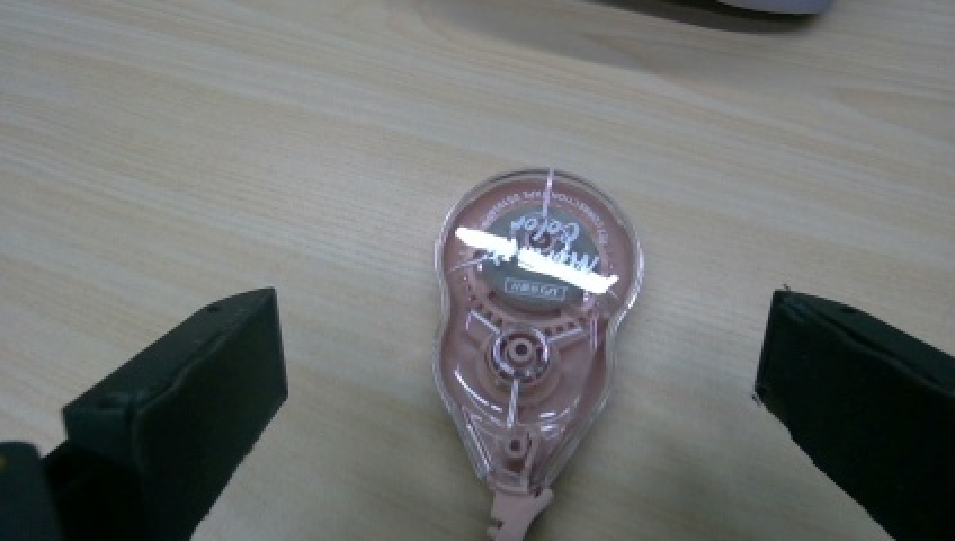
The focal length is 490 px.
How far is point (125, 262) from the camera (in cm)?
14.0
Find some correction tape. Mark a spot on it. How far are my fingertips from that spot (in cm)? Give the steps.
Where the fingertips would meet: pixel (515, 298), depth: about 11.2 cm
Correction tape: pixel (539, 258), depth: about 11.7 cm
Forward = object depth - fingertip depth = 11.7 - 11.2 = 0.5 cm
Right of the fingertips: about 0.6 cm
Down from the fingertips: about -0.9 cm
Straight-line distance = sqrt(forward^2 + right^2 + down^2) = sqrt(0.5^2 + 0.6^2 + (-0.9)^2) = 1.2 cm
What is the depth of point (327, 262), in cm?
13.8
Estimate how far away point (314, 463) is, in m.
0.11
